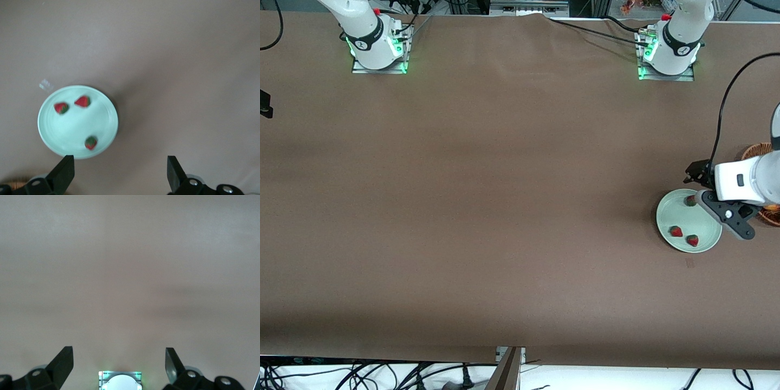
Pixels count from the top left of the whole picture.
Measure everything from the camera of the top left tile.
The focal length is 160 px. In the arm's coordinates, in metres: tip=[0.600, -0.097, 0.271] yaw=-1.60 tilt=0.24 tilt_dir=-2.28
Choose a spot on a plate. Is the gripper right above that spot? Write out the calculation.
Plate: pixel (75, 126)
Going straight down, the gripper lands at: (108, 100)
Error right in the image ≈ -0.088 m
Error up in the image ≈ -0.064 m
Image right, in the arm's axes = (cos(yaw), sin(yaw)) = (cos(-1.60), sin(-1.60)) = (-0.029, -1.000)
Image up, in the arm's axes = (-sin(yaw), cos(yaw)) = (1.000, -0.029)
Move = error right × image right + error up × image up = -0.088 × (-0.029, -1.000) + (-0.064) × (1.000, -0.029) = (-0.061, 0.090) m
New position = tip + move = (0.600, -0.097) + (-0.061, 0.090) = (0.539, -0.007) m
Distance to move = √((-0.061)² + 0.090²) = 0.109 m
Lined up (within 0.02 m)? 0.109 ≥ 0.02, so no
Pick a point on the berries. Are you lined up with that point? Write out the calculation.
Berries: pixel (61, 107)
Going straight down, the gripper lands at: (108, 100)
Error right in the image ≈ -0.116 m
Error up in the image ≈ -0.009 m
Image right, in the arm's axes = (cos(yaw), sin(yaw)) = (cos(-1.60), sin(-1.60)) = (-0.029, -1.000)
Image up, in the arm's axes = (-sin(yaw), cos(yaw)) = (1.000, -0.029)
Move = error right × image right + error up × image up = -0.116 × (-0.029, -1.000) + (-0.009) × (1.000, -0.029) = (-0.006, 0.116) m
New position = tip + move = (0.600, -0.097) + (-0.006, 0.116) = (0.594, 0.019) m
Distance to move = √((-0.006)² + 0.116²) = 0.116 m
Lined up (within 0.02 m)? 0.116 ≥ 0.02, so no
